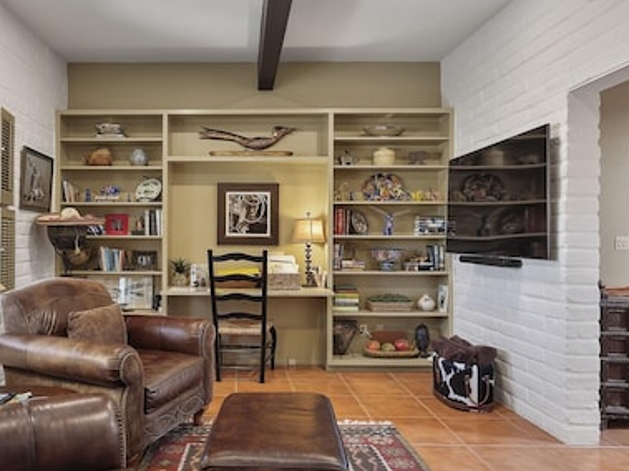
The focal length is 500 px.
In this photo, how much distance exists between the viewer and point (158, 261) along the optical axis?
171 inches

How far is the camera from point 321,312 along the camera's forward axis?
461 cm

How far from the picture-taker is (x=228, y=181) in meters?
4.49

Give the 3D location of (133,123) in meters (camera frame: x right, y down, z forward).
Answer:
(-1.69, -1.04, 4.41)

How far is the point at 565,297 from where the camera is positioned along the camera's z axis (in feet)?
10.3

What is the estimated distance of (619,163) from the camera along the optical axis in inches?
196

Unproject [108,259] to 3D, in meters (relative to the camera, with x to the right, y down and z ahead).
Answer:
(-1.82, 0.21, 4.14)

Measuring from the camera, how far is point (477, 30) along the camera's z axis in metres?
4.07

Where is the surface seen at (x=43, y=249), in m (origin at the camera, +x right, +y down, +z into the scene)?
(-2.24, 0.12, 3.82)

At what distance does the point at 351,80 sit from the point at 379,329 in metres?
2.29

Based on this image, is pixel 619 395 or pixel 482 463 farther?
pixel 619 395

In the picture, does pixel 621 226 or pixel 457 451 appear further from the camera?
pixel 621 226

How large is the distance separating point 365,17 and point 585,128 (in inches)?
63.8

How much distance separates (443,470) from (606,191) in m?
3.42

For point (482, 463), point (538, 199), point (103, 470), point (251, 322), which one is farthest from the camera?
point (251, 322)

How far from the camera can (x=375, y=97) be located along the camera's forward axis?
468cm

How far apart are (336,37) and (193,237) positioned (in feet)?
6.87

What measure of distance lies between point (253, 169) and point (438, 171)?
1689mm

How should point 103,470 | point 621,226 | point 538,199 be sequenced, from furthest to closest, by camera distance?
point 621,226
point 538,199
point 103,470

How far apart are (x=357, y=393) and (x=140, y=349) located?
168 cm

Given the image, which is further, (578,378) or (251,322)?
(251,322)

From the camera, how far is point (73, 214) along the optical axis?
3.69m

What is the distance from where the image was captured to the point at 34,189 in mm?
3574
